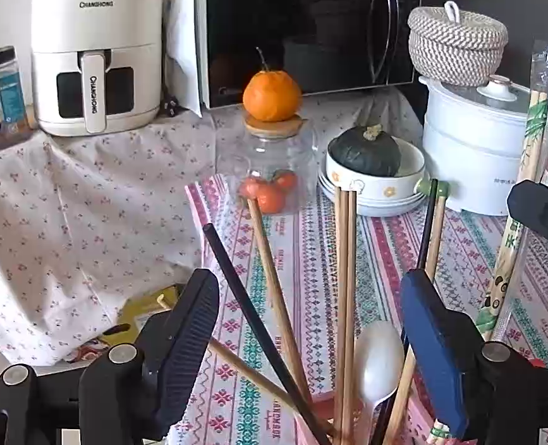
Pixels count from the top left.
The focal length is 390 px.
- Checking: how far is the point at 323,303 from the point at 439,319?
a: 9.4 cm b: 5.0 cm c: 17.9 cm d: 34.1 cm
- d
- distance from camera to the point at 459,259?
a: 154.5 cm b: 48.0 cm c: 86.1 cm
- b
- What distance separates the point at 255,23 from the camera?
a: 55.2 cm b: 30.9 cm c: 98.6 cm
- a
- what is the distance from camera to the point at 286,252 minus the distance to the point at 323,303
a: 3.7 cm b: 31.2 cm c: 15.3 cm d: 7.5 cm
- d
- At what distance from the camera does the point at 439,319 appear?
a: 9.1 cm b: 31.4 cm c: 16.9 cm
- a
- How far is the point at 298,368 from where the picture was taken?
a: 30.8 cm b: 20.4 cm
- b
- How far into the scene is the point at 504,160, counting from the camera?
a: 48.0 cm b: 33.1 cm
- a
